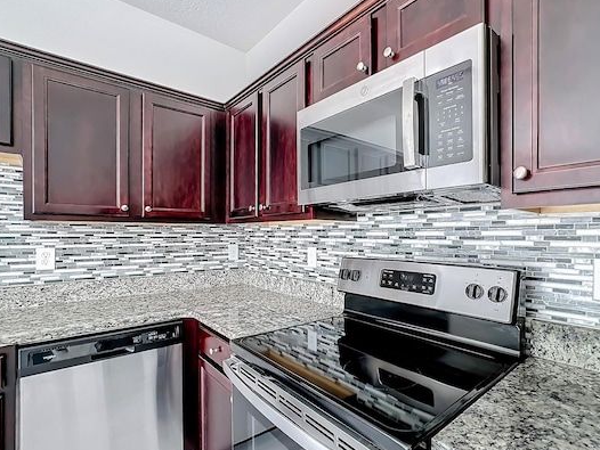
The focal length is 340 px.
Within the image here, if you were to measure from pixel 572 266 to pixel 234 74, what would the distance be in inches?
95.5

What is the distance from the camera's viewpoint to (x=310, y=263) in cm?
194

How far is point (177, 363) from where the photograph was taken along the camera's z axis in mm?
1705

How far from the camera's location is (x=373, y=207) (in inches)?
57.5

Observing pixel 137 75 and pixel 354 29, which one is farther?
pixel 137 75

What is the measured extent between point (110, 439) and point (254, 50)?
248cm

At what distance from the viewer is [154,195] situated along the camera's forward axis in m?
1.96

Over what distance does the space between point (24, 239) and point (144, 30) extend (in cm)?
142

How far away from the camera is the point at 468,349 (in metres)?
1.11

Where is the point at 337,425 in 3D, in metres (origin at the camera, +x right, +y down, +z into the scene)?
(0.09, 0.46, 0.77)

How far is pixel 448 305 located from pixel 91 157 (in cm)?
177

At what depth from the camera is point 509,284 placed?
102 centimetres

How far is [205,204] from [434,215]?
1366 mm

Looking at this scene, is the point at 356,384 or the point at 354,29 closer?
the point at 356,384

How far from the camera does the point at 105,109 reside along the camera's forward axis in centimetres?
181

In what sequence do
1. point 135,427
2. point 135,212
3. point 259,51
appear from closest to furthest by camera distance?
1. point 135,427
2. point 135,212
3. point 259,51

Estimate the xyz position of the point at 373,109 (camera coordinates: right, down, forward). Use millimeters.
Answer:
(244, -377, 1125)

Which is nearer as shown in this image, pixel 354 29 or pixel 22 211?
pixel 354 29

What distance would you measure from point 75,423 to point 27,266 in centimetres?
85

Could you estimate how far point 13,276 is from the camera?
1790 mm

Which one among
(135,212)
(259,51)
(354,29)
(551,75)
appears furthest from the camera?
(259,51)

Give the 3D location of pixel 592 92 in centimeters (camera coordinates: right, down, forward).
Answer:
(63, -28, 71)

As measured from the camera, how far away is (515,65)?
0.84 metres
